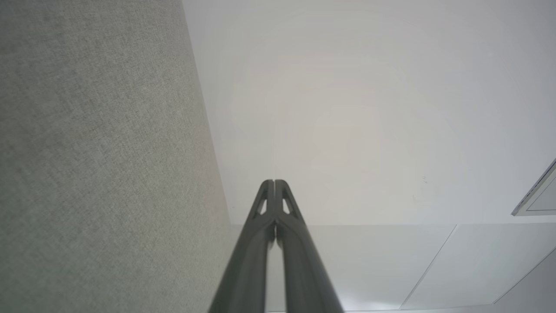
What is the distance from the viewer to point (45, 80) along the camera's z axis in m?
0.12

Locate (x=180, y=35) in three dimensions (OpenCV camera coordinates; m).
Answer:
(-0.135, -0.160, 0.291)

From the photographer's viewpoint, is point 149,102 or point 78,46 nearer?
point 78,46

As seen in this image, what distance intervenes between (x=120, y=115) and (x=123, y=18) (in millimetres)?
86

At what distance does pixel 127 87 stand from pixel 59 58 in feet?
0.19

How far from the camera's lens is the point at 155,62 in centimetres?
22.4

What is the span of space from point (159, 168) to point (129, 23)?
13.9 cm

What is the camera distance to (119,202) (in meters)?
0.17

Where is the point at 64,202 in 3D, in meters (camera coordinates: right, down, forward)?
(-0.133, 0.032, 0.127)

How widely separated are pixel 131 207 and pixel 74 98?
0.10 m

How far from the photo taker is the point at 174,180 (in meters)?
0.25

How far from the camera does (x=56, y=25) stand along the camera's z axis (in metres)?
0.12

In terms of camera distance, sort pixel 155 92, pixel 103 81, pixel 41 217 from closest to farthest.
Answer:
pixel 41 217, pixel 103 81, pixel 155 92

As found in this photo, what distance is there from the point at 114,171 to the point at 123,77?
80mm

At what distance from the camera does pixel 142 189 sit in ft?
0.65

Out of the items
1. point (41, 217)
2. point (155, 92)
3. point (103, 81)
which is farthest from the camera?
point (155, 92)

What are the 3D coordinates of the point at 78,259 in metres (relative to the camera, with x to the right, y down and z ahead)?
(-0.132, 0.073, 0.134)

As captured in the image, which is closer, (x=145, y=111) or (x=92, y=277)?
(x=92, y=277)

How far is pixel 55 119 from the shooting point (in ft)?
0.40

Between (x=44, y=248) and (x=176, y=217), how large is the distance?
0.14 metres

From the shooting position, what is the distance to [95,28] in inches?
5.91

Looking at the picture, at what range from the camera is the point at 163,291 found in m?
0.22

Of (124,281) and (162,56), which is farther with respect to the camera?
(162,56)
